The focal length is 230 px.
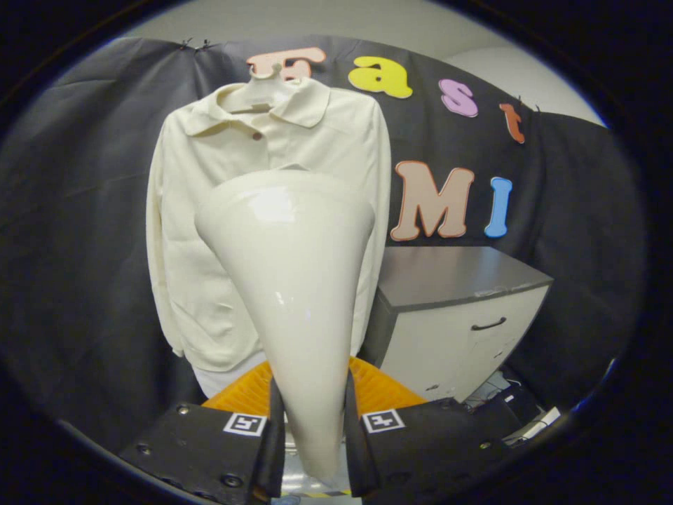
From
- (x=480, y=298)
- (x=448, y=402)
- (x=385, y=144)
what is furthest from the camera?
(x=480, y=298)

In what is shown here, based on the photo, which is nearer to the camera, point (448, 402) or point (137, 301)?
point (448, 402)

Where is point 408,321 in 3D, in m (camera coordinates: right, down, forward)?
(0.122, 0.130, 0.355)

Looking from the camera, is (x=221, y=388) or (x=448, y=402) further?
(x=221, y=388)

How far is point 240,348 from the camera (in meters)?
0.356

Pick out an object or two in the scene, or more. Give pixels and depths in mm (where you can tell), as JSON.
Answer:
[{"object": "black cloth wall", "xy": [73, 210]}, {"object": "black drawer handle", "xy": [500, 322], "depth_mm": 410}, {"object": "pale hanger", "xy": [266, 92]}]

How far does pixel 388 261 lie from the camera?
0.533 meters

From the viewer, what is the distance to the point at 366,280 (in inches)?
14.07

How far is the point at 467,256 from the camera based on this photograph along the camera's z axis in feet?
1.949

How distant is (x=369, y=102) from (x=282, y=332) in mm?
410

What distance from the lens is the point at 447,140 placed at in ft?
2.202

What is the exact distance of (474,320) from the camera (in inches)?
15.40

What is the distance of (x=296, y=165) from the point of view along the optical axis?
0.994ft

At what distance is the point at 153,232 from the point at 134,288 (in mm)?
238

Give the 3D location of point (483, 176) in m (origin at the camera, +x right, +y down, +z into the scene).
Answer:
(0.599, -0.355, 0.739)

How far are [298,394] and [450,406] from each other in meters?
0.073

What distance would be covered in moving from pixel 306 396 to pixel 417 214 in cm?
75.5

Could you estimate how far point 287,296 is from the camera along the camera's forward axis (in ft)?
0.332
